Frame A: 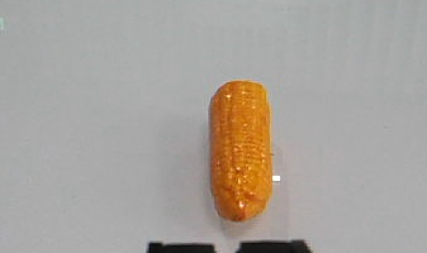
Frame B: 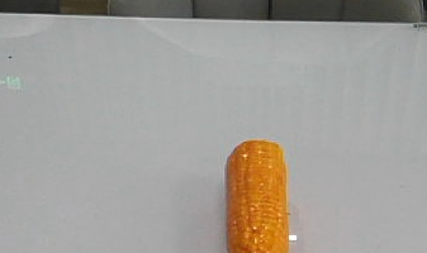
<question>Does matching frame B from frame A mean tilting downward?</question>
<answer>No.</answer>
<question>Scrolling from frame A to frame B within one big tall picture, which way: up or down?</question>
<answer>Up.</answer>
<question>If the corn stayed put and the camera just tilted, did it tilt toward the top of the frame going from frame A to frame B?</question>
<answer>Yes.</answer>
